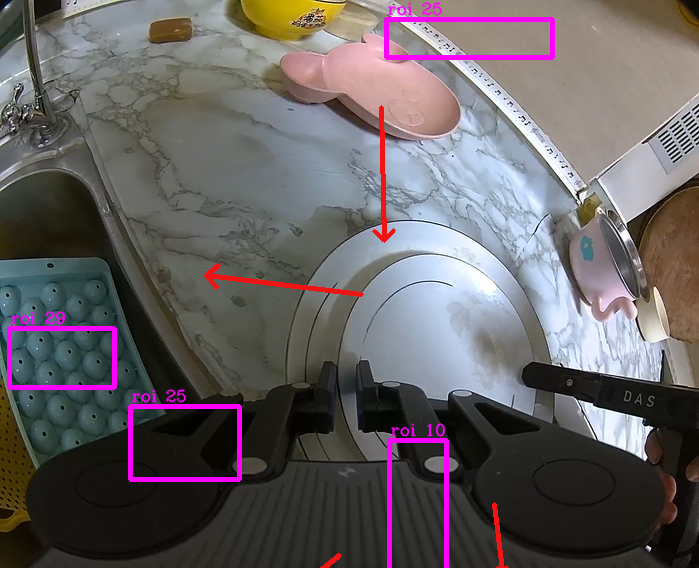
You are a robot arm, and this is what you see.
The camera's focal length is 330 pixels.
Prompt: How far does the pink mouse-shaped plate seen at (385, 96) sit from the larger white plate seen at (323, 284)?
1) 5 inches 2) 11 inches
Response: 2)

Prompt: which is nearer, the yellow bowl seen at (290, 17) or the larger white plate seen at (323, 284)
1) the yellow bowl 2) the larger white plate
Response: 2)

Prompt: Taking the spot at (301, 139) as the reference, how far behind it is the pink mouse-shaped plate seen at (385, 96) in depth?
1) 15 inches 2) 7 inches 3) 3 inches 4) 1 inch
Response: 3)

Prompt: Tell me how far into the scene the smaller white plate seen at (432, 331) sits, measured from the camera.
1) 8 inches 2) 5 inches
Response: 1)

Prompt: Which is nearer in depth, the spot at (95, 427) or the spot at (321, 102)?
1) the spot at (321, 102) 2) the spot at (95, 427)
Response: 2)

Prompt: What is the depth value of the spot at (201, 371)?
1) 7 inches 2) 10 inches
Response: 1)

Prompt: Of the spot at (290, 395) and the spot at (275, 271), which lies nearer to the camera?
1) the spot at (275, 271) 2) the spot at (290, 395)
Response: 2)

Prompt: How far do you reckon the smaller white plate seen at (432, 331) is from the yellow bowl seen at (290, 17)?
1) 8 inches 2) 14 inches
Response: 2)

